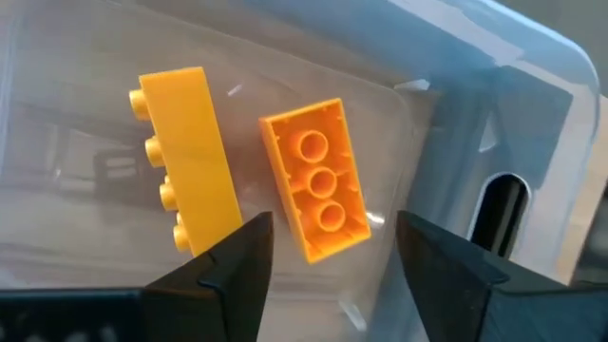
the yellow-orange block at pixel (172,103) lateral offset from the fingertips:
left: 5.4 centimetres
jaw alignment to the orange block at pixel (305,133):
left: 1.2 centimetres; up: 2.8 centimetres
fingers to the orange block at pixel (305,133) forward along the gripper's pointing direction:
2.3 centimetres
